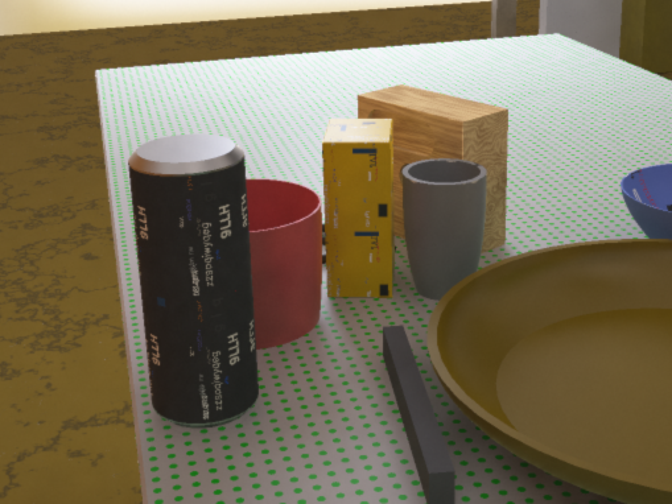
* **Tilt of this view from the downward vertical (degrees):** 67
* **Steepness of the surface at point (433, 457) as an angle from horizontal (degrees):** 0
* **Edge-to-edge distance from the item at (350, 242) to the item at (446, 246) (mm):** 6
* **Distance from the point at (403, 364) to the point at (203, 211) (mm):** 132
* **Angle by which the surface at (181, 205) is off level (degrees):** 90
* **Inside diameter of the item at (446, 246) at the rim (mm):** 43
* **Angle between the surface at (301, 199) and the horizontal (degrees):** 90
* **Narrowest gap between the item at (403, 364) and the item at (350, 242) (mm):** 72
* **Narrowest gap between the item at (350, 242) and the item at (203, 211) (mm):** 108
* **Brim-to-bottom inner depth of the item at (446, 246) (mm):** 74
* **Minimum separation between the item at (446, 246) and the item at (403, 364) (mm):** 67
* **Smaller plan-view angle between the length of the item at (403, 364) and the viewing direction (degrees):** 5
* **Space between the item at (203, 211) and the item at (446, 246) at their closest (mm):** 133
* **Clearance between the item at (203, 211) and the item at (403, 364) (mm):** 68
